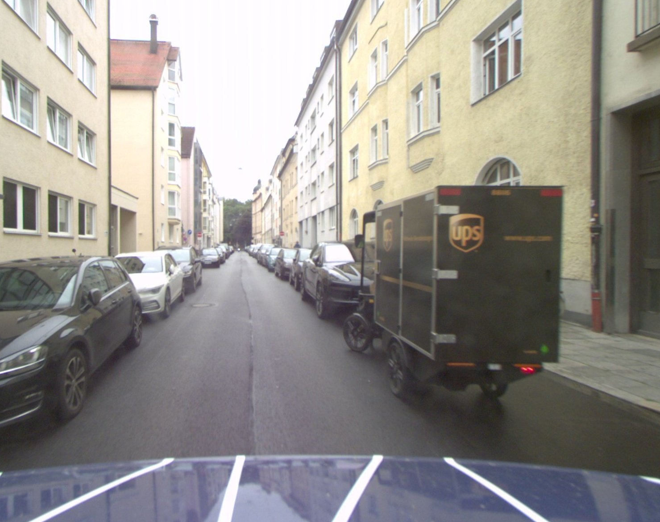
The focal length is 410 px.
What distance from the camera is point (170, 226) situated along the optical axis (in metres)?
30.6

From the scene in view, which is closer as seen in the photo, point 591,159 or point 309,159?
point 591,159

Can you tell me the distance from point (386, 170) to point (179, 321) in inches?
456

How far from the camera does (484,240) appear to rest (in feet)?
11.0

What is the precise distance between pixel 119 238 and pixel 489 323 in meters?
17.5

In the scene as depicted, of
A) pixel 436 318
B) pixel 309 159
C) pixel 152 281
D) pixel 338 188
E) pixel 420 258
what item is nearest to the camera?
pixel 436 318

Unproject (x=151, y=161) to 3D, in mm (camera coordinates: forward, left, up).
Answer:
(25481, 12205, 6771)

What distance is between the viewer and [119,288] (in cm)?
541

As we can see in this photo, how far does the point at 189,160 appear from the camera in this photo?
43836mm

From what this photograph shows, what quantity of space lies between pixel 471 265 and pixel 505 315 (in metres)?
0.45

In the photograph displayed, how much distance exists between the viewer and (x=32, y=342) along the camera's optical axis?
3064mm

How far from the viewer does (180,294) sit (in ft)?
33.8

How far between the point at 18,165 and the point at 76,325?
26.0 feet

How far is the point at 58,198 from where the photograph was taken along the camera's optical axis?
428 inches

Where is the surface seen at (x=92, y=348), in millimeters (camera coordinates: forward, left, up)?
(3870, 2522, -930)

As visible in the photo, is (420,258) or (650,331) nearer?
(420,258)

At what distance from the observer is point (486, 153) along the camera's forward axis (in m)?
10.8

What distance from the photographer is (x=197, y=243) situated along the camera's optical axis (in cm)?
4872

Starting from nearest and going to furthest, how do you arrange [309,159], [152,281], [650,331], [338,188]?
[650,331]
[152,281]
[338,188]
[309,159]

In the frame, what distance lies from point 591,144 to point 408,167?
25.5 ft

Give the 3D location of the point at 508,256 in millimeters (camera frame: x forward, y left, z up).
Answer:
(3417, -1266, 42)

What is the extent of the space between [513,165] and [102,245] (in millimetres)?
13912

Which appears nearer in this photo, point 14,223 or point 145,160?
point 14,223
